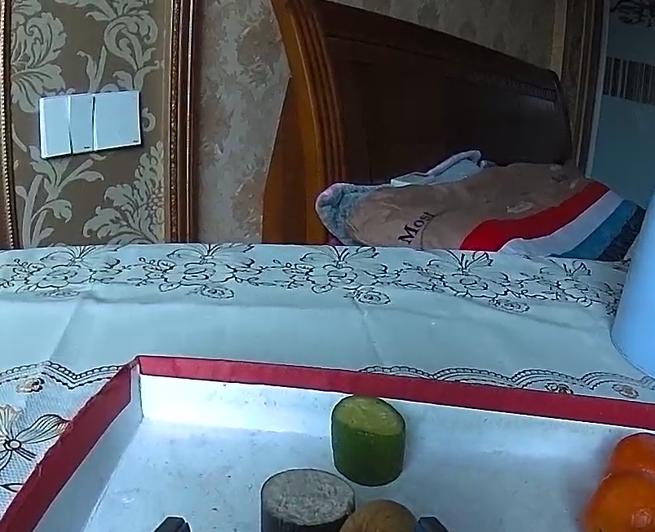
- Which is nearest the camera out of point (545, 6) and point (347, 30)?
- Point (347, 30)
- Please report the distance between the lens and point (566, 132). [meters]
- 2.67 metres
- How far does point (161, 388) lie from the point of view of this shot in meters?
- 0.28 metres
